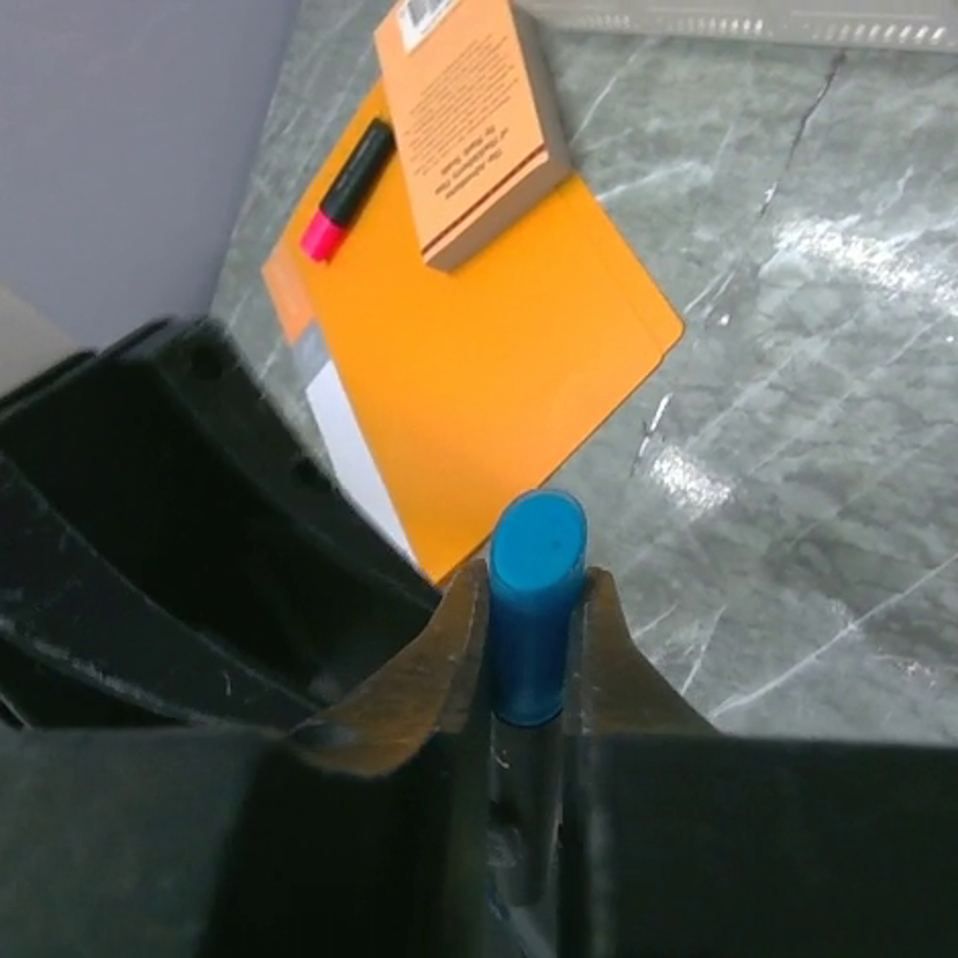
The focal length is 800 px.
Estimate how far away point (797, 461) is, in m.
0.329
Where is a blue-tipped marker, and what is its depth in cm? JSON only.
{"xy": [539, 541], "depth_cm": 12.9}
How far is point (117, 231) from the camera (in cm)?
69.2
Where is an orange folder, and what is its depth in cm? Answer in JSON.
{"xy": [465, 378], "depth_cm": 47.0}
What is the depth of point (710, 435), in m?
0.359
